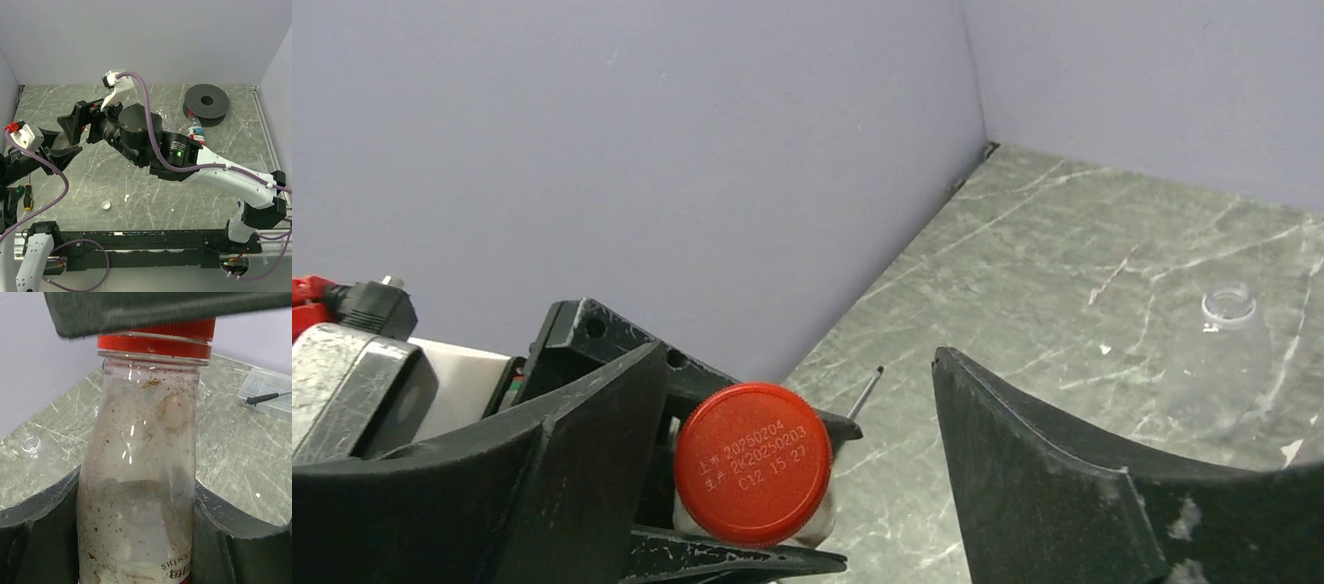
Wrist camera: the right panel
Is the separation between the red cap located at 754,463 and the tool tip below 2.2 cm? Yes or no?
No.
